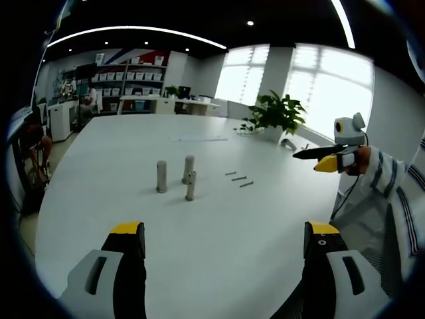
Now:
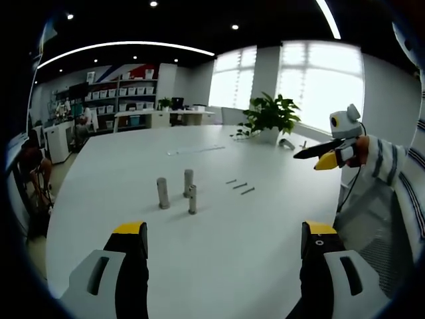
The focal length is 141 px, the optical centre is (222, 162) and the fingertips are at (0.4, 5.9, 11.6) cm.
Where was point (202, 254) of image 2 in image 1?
[196, 242]
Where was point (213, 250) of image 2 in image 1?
[208, 239]
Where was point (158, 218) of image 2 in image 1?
[155, 202]
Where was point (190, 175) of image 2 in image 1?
[191, 161]
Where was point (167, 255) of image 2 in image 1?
[161, 240]
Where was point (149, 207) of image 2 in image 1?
[146, 189]
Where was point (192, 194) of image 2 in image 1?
[191, 180]
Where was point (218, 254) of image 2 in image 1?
[213, 243]
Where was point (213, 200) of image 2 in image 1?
[211, 189]
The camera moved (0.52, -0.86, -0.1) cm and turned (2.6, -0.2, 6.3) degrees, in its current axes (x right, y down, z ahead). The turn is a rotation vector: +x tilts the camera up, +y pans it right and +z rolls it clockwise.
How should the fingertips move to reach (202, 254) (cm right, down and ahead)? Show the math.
Same point in image 1: (196, 242)
Lens distortion: too large to triangulate
Estimated depth ≈ 18.3 cm
Right of the camera ≈ -3.1 cm
Down from the camera ≈ 14.4 cm
Offset = (right, down, depth) - fingertips = (-3.1, 14.4, 18.3) - (0.4, 5.9, 11.6) = (-3.5, 8.5, 6.7) cm
Would closing now pinch that exact spot? no
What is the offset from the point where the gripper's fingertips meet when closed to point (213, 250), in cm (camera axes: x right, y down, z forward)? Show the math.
Same point in image 1: (208, 239)
Lens distortion: too large to triangulate
Estimated depth ≈ 19.5 cm
Right of the camera ≈ -1.4 cm
Down from the camera ≈ 14.2 cm
Offset = (right, down, depth) - fingertips = (-1.4, 14.2, 19.5) - (0.4, 5.9, 11.6) = (-1.8, 8.3, 7.9) cm
Would closing now pinch that exact spot? no
